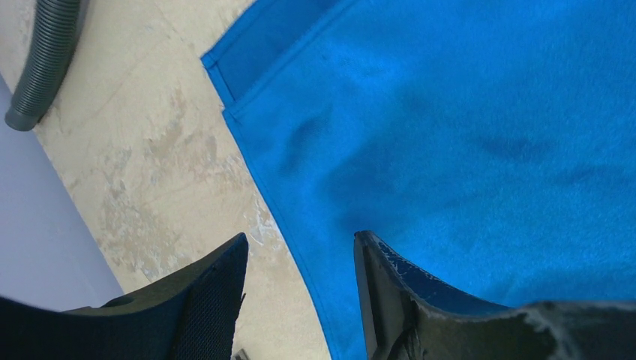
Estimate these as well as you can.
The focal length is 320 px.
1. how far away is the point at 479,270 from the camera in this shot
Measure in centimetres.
Approx. 16.3 centimetres
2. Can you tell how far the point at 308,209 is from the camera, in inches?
Approx. 7.9 inches
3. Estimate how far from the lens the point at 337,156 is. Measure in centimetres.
Approx. 18.5 centimetres
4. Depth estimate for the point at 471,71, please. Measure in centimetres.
Approx. 14.5 centimetres
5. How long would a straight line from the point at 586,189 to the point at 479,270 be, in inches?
Approx. 2.3 inches
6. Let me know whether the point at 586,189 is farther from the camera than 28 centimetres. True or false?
False
